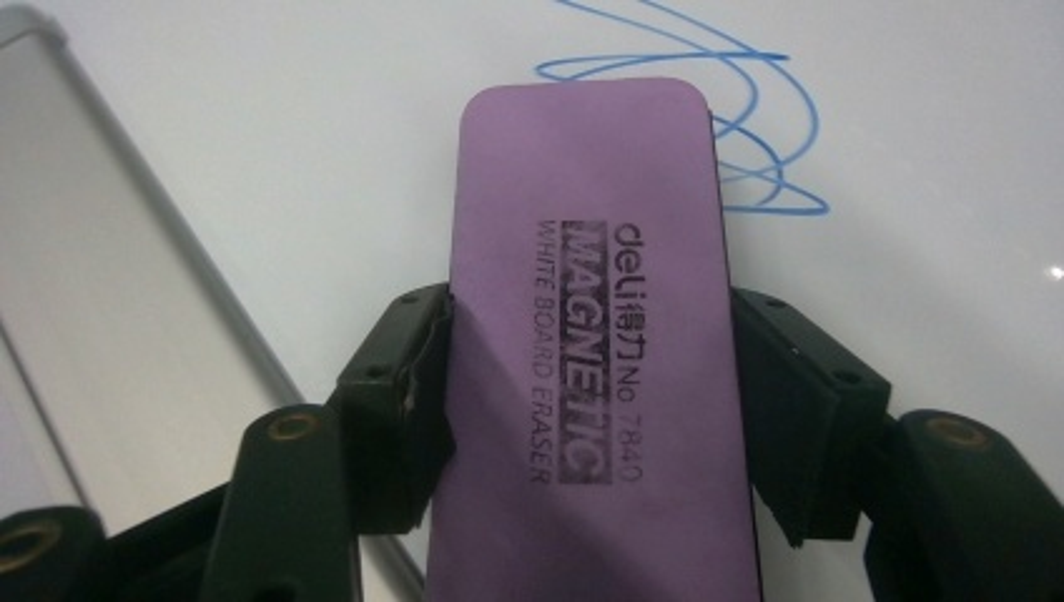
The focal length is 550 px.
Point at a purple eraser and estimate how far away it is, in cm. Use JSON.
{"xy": [593, 502], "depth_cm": 7.8}
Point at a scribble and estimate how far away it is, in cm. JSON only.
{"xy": [759, 189], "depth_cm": 13.3}
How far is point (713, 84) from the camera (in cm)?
14.4
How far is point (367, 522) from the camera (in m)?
0.074
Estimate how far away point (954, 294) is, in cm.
12.2
